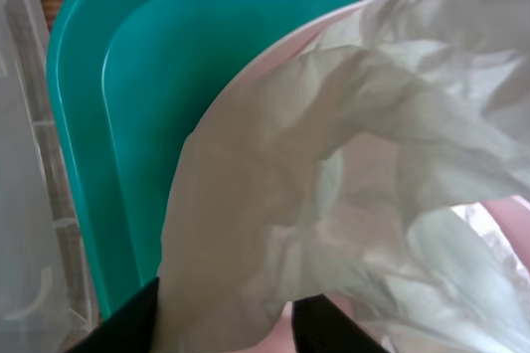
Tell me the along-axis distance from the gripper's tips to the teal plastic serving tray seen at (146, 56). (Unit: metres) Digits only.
0.072

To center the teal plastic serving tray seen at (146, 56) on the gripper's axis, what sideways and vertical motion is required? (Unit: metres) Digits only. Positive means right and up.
[-0.035, 0.059]

